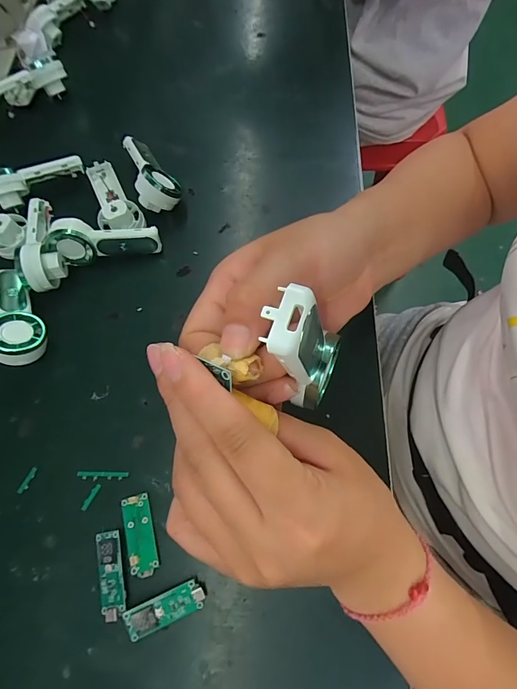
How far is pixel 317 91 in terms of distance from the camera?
1.339 feet

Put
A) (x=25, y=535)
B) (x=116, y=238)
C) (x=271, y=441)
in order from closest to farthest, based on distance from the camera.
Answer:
(x=271, y=441) → (x=25, y=535) → (x=116, y=238)

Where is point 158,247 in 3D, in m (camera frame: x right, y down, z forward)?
(-0.090, -0.088, 0.335)

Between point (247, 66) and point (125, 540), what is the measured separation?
1.605ft

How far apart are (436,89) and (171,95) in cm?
47.9

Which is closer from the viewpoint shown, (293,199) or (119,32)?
(293,199)

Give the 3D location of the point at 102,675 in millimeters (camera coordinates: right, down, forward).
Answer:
(-95, 203, 230)

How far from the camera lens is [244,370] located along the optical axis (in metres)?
0.141

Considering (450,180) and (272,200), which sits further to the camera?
(272,200)

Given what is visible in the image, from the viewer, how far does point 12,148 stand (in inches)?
15.76

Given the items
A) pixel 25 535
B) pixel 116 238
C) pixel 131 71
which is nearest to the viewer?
pixel 25 535

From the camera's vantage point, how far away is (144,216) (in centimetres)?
34.2

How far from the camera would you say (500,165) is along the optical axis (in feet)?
0.845

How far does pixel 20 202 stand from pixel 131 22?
0.318 meters

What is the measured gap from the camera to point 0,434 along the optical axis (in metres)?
0.286

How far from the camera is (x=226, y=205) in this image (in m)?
0.358

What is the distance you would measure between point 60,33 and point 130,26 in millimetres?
96

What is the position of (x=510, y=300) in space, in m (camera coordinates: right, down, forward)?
(0.135, -0.023, 0.196)

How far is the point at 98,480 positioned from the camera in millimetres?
272

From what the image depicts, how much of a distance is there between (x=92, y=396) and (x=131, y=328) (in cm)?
6.2

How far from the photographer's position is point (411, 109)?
25.57 inches

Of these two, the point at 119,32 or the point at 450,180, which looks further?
the point at 119,32

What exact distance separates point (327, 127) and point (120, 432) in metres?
0.358
